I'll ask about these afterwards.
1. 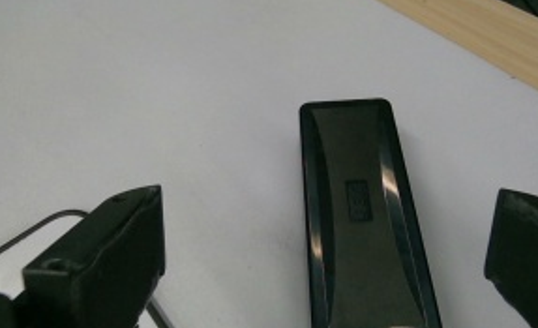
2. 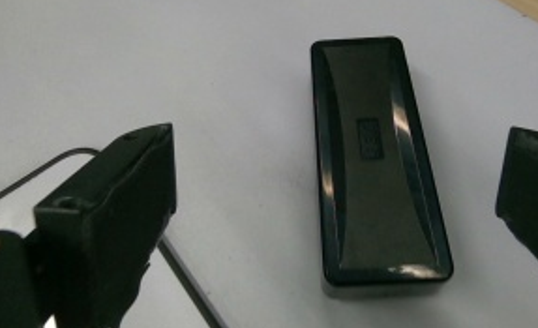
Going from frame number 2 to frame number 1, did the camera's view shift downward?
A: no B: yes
A
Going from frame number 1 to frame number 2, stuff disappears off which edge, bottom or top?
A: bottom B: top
B
